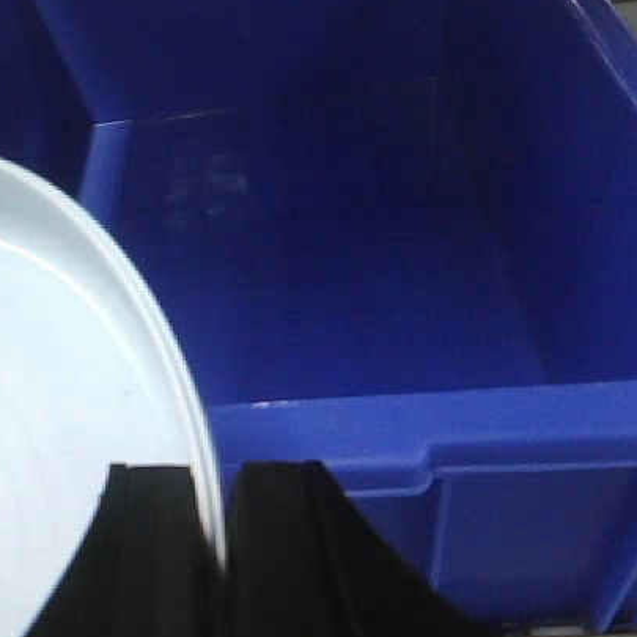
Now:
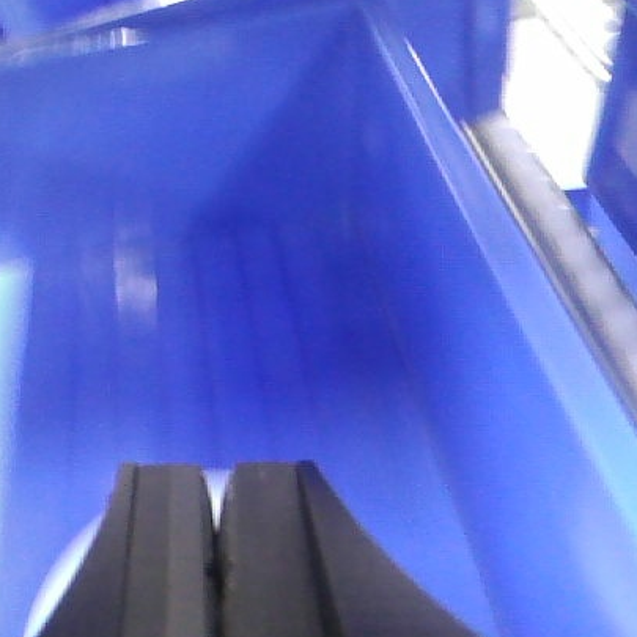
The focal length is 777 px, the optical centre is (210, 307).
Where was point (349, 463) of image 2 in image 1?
[424, 280]
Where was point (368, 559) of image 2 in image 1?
on the gripper
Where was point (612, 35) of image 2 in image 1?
out of view
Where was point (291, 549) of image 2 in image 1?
on the gripper
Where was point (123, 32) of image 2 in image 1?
out of view
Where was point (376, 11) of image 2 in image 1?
out of view
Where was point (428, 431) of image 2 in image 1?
[502, 255]
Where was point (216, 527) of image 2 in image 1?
on the gripper
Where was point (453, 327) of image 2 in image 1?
[535, 130]
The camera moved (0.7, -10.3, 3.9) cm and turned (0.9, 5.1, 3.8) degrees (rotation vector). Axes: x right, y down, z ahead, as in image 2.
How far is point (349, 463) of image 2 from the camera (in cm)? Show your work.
Same point in image 1: (424, 280)
Lens distortion: small
Without the rotation = (424, 280) rotated by (-0.9, -5.1, -3.8) degrees = (349, 281)
Disparity in y = 281 - 463 = -182 px
Pixels from centre = 281 - 307 = -26 px
Depth = (focal length × move down - pixels from centre × move ahead) / disparity = (777 × (-10.3) - (-26) × 3.9) / (-182) = (-8003.1 - (-101.4)) / (-182) = -7901.7 / (-182) = 43.4 cm
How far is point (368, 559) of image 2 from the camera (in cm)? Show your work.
Same point in image 1: it moves with the camera, so can't triangulate
Depth by eye ≈ 8.4 cm
